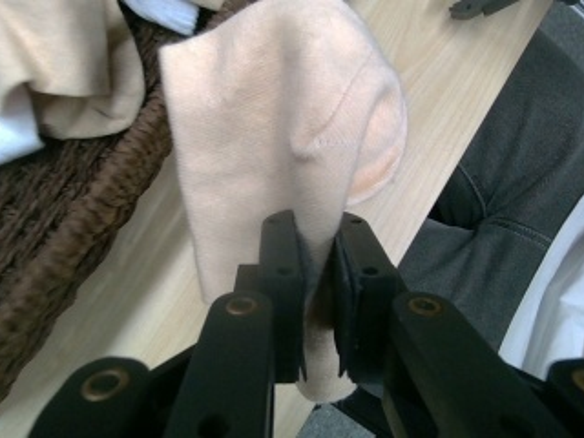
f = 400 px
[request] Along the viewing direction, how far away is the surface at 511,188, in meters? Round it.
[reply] 0.41 m
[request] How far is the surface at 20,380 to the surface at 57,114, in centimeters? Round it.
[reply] 14 cm
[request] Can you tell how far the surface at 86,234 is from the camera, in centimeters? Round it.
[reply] 11 cm
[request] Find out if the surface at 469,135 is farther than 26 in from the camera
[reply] nope
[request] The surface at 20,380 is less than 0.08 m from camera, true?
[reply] nope
